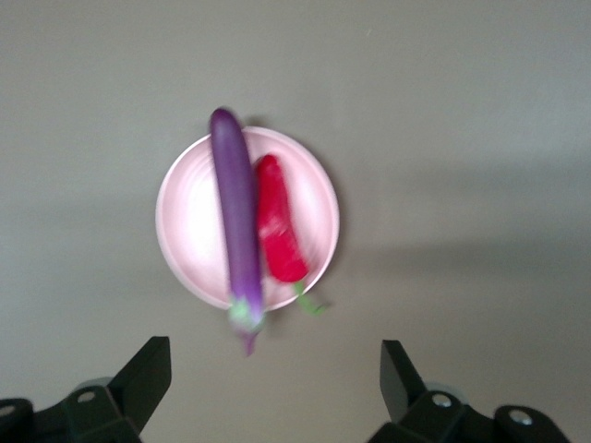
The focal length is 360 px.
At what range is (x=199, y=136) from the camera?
0.401 m

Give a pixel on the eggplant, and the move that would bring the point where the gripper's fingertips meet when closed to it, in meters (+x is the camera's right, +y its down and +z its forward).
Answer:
[235, 212], offset (-0.050, -0.075, 0.181)

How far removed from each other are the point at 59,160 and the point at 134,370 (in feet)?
1.341

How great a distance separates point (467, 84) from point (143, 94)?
1.135 feet

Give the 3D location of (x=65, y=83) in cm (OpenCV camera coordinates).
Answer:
(-27.1, -16.5, 41.2)

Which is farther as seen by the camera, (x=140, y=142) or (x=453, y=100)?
(x=140, y=142)

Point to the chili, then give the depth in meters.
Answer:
[280, 231], 0.353 meters

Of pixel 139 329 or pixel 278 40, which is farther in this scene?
pixel 139 329

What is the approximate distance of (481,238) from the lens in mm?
374

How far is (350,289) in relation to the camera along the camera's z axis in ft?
1.329

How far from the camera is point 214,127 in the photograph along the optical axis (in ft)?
1.097

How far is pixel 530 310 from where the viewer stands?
1.244ft

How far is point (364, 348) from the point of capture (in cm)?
41.4

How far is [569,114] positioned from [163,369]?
40.8 cm

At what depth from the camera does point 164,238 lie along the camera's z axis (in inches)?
15.64

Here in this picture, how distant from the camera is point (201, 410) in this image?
0.461 meters

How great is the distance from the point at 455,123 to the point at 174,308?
1.256 feet

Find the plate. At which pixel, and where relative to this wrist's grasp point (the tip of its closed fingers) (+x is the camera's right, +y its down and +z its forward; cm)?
[189, 231], offset (-11.4, -5.6, 24.6)

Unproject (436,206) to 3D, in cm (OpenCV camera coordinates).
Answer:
(14.5, -2.0, 37.6)

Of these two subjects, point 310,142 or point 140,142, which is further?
point 140,142
